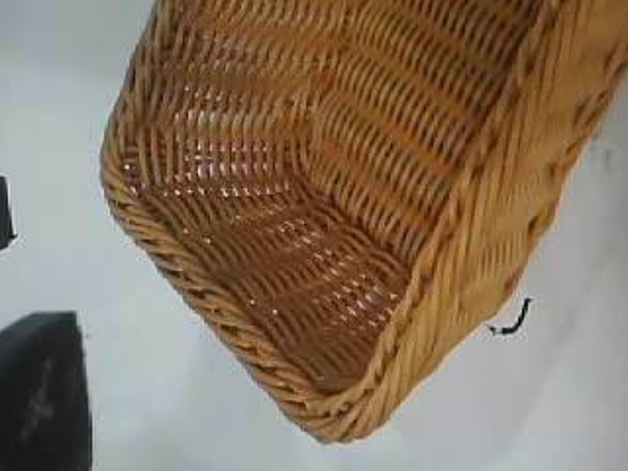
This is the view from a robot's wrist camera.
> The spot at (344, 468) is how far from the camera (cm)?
The spot at (344, 468) sits about 45 centimeters away.
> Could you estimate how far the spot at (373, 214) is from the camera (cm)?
43 centimeters from the camera.
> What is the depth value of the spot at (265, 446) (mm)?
It's 491 millimeters away.
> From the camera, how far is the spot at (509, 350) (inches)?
Maybe 15 inches.
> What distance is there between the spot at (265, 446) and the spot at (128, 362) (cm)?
roughly 11 centimeters
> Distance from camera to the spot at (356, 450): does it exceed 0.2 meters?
Yes.
